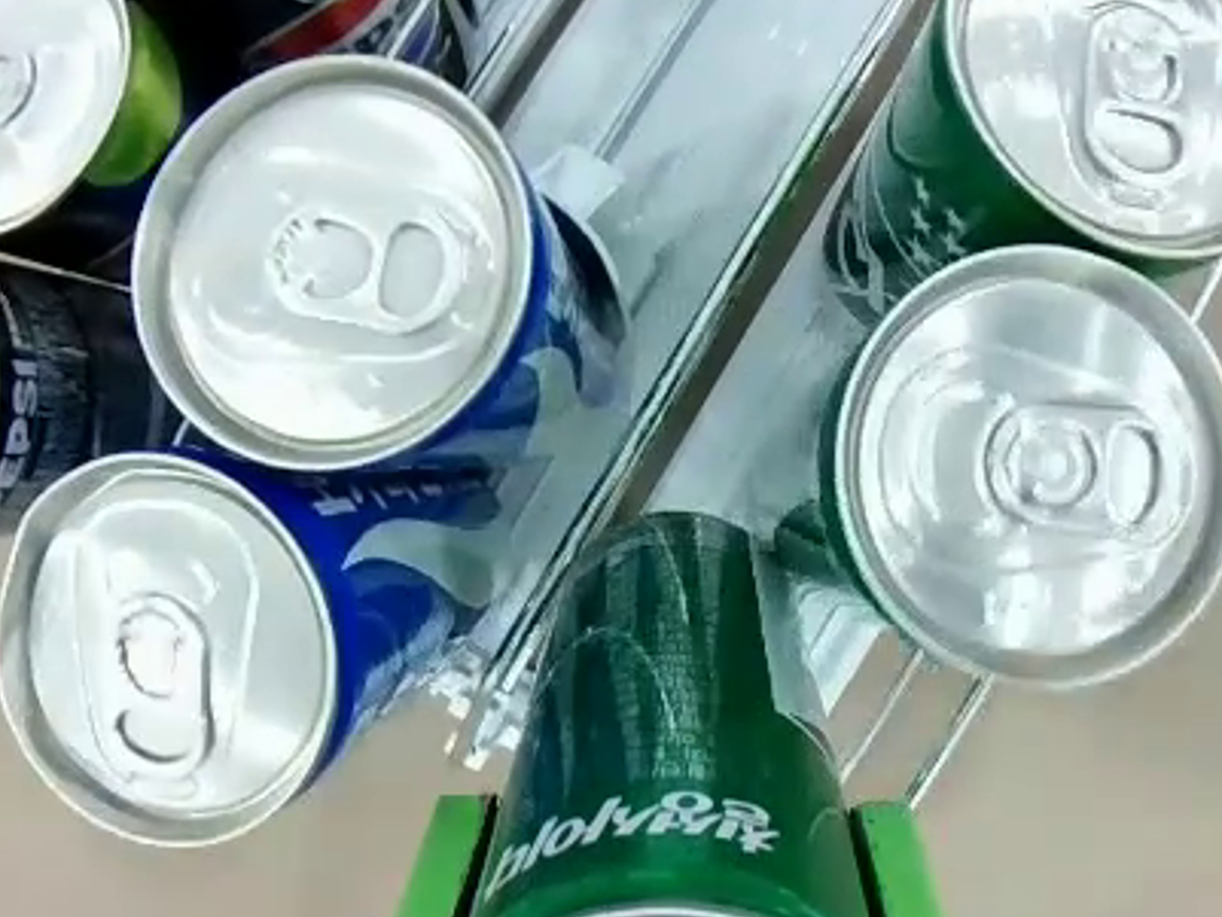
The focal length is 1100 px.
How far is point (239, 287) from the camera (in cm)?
12.6
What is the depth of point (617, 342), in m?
0.249
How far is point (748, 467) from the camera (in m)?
0.262
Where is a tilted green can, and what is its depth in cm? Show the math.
Pixel: (647, 711)
Edges: (486, 860), (854, 860)
Apparent span = 854 - 486 = 368 px
True span ≈ 4.1 cm
Depth = focal length × true span / apparent span = 1100 × 4.1 / 368 = 12.3 cm
